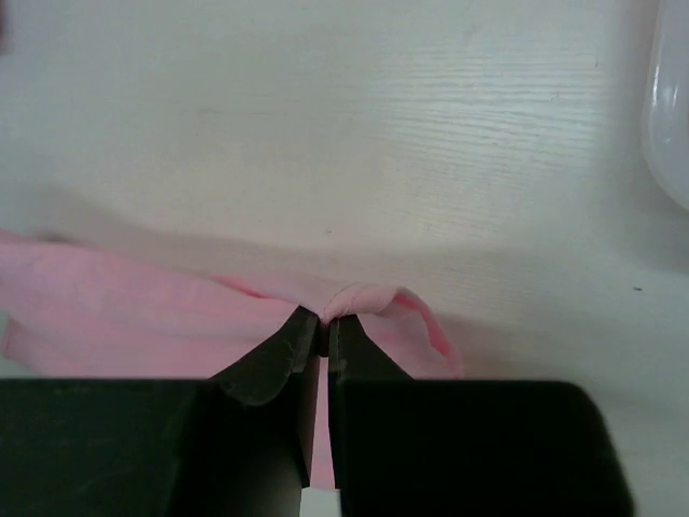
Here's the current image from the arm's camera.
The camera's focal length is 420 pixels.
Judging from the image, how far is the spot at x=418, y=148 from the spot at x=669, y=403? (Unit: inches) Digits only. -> 8.4
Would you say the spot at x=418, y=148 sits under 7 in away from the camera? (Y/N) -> N
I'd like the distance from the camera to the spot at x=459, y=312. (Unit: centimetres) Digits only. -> 28.5
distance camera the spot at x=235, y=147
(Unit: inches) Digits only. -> 14.0
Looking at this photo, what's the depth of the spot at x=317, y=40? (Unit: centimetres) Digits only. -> 31.4
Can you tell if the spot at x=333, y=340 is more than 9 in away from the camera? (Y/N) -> N
